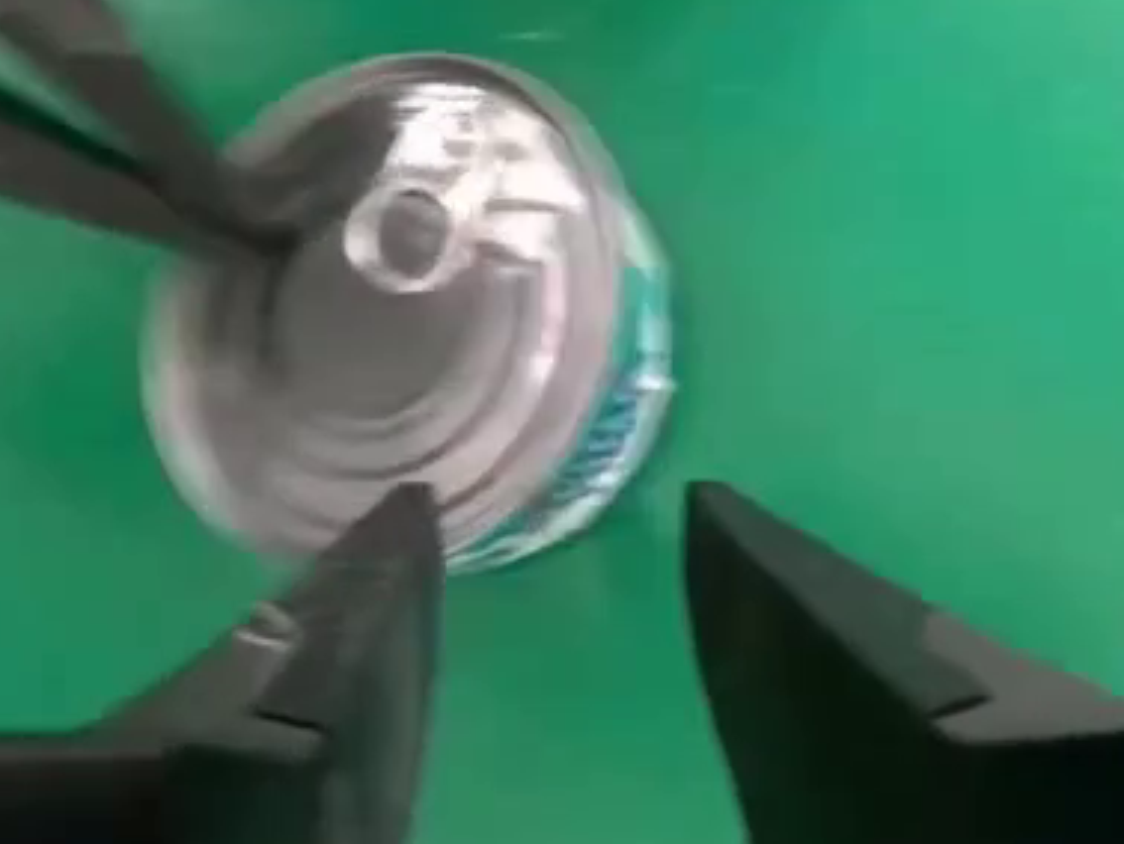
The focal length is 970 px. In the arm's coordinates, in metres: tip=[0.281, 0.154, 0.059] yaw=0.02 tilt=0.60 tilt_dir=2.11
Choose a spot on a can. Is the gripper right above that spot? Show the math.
Can: at (405, 301)
Spot straight below the gripper: (671, 531)
Offset right in the image ≈ -0.036 m
Offset up in the image ≈ 0.037 m
Image right, in the arm's axes = (cos(yaw), sin(yaw)) = (cos(0.02), sin(0.02)) = (1.000, 0.020)
Image up, in the arm's axes = (-sin(yaw), cos(yaw)) = (-0.020, 1.000)
Move = offset right × image right + offset up × image up = -0.036 × (1.000, 0.020) + 0.037 × (-0.020, 1.000) = (-0.037, 0.036) m
New position = tip + move = (0.281, 0.154) + (-0.037, 0.036) = (0.244, 0.190) m
Length of the move = √((-0.037)² + 0.036²) = 0.052 m
Lined up (within 0.02 m)? 0.052 ≥ 0.02, so no
